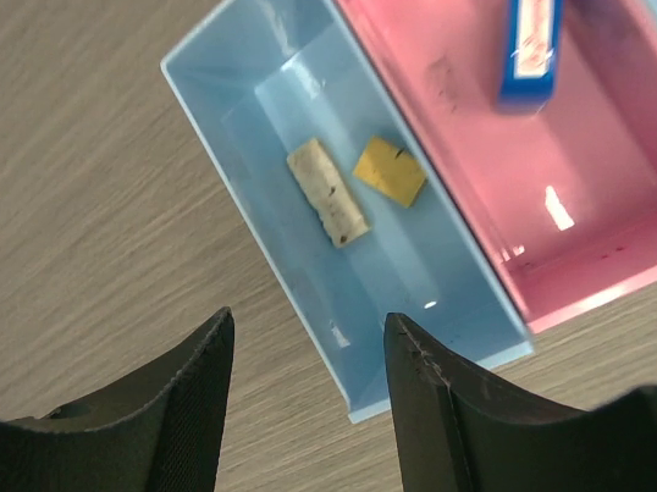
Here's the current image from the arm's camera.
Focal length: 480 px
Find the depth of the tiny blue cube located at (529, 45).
16.7cm
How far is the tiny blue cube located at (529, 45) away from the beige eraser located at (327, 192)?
11.6cm
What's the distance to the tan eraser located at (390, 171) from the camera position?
23.4cm
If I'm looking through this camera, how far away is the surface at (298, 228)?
23.7cm
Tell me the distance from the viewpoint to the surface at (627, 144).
20.7cm
